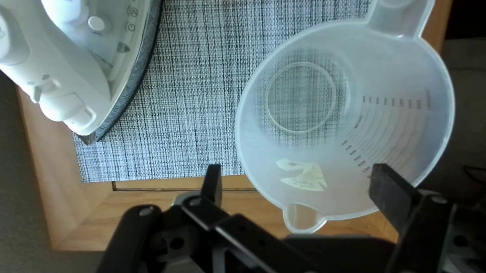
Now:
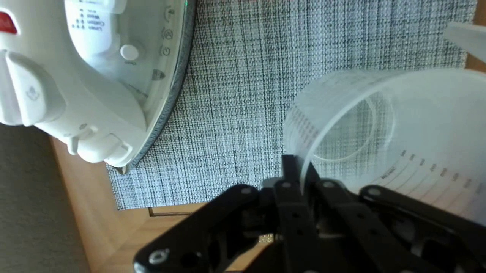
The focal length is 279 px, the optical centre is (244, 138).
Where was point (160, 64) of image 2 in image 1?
[126, 38]
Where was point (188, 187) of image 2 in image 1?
[151, 163]
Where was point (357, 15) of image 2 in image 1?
[305, 11]
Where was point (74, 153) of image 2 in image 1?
[37, 103]
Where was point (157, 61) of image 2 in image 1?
[122, 35]
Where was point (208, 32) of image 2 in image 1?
[174, 17]
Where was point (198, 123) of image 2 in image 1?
[162, 101]
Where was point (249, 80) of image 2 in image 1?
[210, 63]
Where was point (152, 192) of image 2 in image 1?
[116, 166]
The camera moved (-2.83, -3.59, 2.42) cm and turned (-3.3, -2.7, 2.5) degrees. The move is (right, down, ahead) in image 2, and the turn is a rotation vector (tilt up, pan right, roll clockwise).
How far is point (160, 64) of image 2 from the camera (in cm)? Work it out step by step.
In image 1: (126, 38)
Lens distortion: small
Corrected for the turn = (126, 38) rotated by (3.3, 2.7, -2.5) degrees = (134, 27)
Shift in y = 27 - 64 = -37 px
Pixels from centre = 27 - 138 = -111 px
Depth = (focal length * move down - pixels from centre * move ahead) / shift = (279 * (-3.59) - (-111) * 2.42) / (-37) = (-1001.61 - (-268.62)) / (-37) = -732.99 / (-37) = 19.8 cm
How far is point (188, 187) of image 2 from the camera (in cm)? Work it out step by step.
In image 1: (151, 163)
Lens distortion: small
Corrected for the turn = (151, 163) rotated by (3.3, 2.7, -2.5) degrees = (167, 150)
Shift in y = 150 - 187 = -37 px
Pixels from centre = 150 - 138 = 12 px
Depth = (focal length * move down - pixels from centre * move ahead) / shift = (279 * (-3.59) - 12 * 2.42) / (-37) = (-1001.61 - 29.04) / (-37) = -1030.65 / (-37) = 27.9 cm
